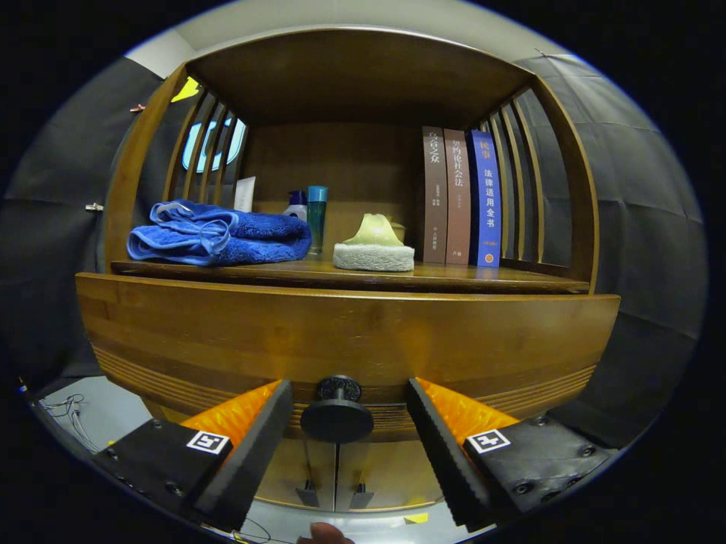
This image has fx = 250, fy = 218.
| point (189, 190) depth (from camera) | 30 centimetres. |
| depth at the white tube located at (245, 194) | 42 centimetres. |
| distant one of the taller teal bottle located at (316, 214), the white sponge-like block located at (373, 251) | The taller teal bottle. |
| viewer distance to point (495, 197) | 33 centimetres. |
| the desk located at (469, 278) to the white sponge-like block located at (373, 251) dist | 8 centimetres. |
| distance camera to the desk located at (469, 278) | 18 centimetres. |
